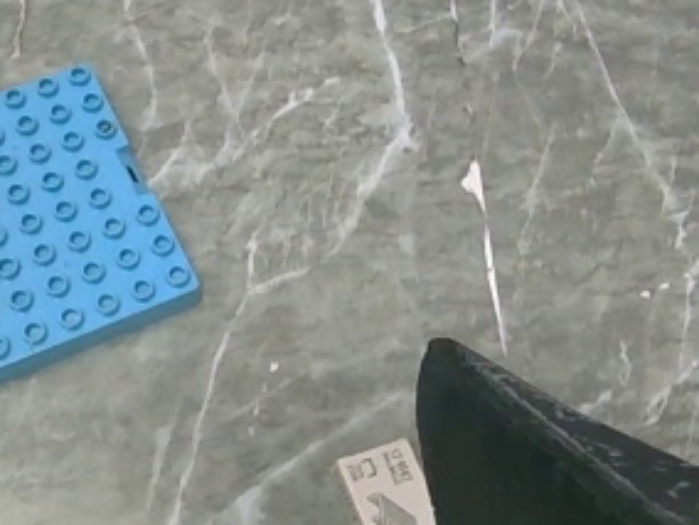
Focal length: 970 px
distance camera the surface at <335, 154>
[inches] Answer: 18.4 inches
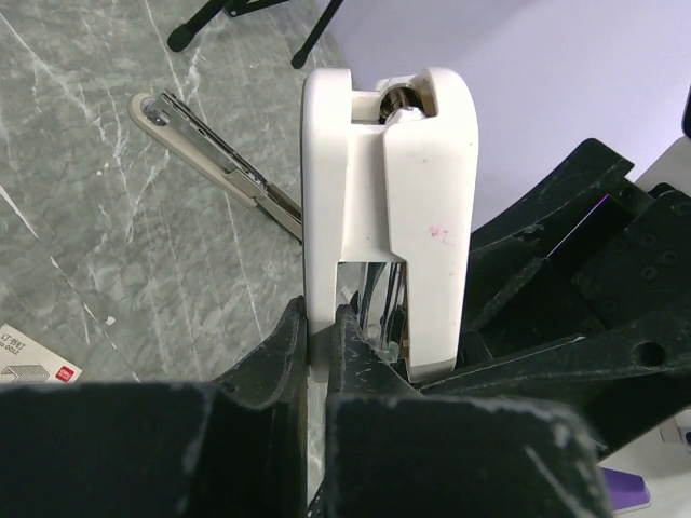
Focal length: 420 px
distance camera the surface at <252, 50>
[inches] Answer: 21.5 inches
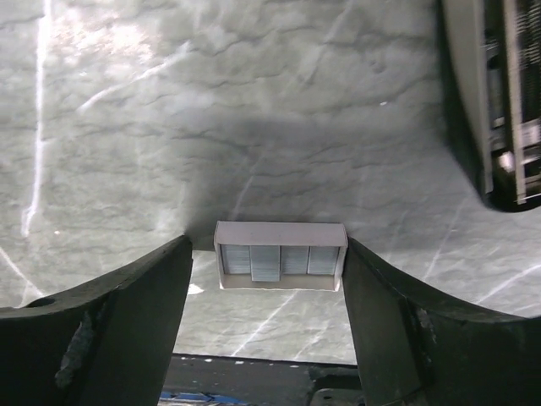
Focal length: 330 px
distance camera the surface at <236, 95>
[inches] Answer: 4.2 inches
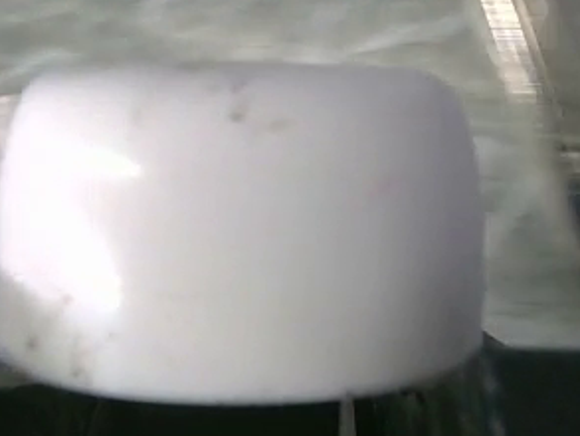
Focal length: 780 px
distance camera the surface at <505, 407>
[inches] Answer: 1.3 inches
